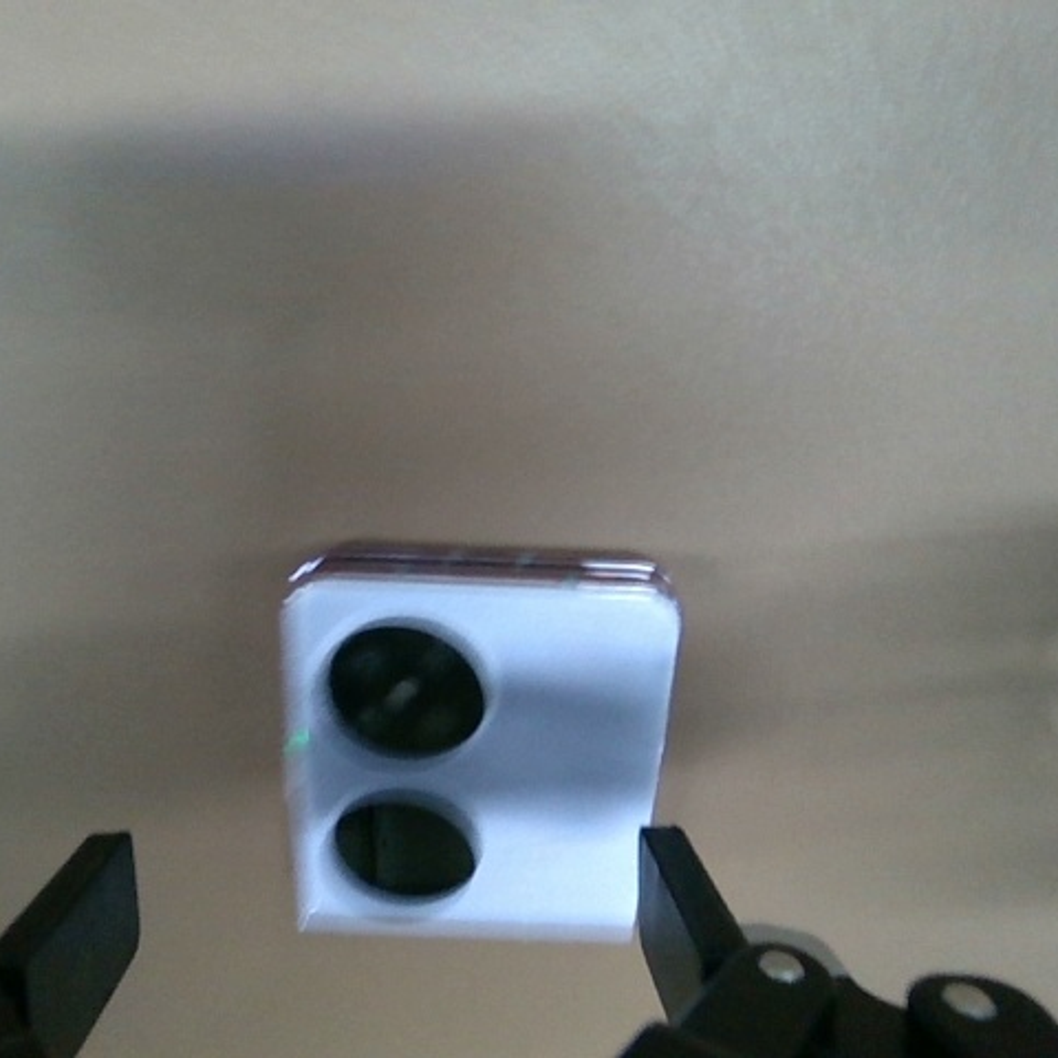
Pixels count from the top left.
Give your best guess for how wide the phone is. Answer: The phone: about 7.8 cm.
